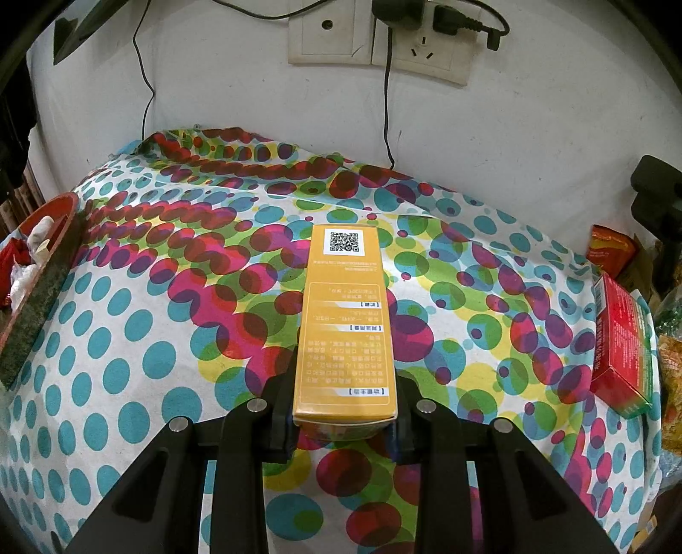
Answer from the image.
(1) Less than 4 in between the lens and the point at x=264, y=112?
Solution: no
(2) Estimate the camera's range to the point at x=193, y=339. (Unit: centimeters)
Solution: It's roughly 13.0 cm from the lens.
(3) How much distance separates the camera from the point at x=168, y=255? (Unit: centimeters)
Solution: Roughly 17.1 cm.
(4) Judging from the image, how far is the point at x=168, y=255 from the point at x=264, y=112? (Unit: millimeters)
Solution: Around 192 mm, point to point.
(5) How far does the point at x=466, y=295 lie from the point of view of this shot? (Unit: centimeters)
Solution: Close to 15.7 cm.
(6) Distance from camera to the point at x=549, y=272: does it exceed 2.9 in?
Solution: yes
